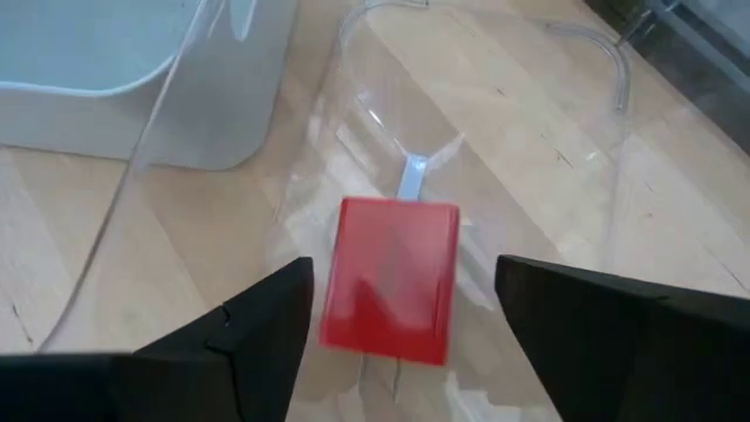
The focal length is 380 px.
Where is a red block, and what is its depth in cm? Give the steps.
Position in the image: (390, 279)
Opposite edges: (382, 355), (398, 200)
Apparent span = √((398 − 382)² + (355 − 200)²) = 156 px
Actual span ≈ 5.5 cm
Distance from the camera = focal length × actual span ÷ apparent span = 380 × 5.5 ÷ 156 = 13.4 cm
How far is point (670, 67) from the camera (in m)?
0.183
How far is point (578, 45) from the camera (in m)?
0.191
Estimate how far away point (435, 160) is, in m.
0.181
